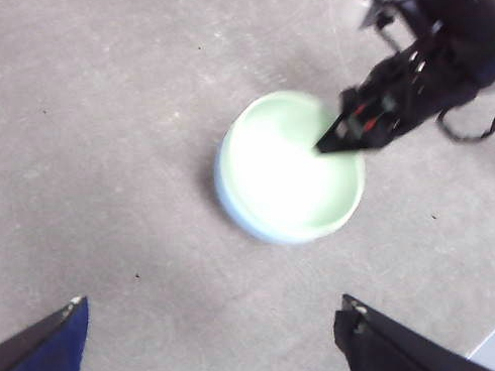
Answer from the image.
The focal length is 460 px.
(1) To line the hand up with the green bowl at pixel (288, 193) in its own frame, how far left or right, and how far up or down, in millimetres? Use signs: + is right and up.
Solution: 78, -68
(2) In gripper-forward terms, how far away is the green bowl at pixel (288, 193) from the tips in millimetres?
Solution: 338
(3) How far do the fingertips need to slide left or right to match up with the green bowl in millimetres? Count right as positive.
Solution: 78
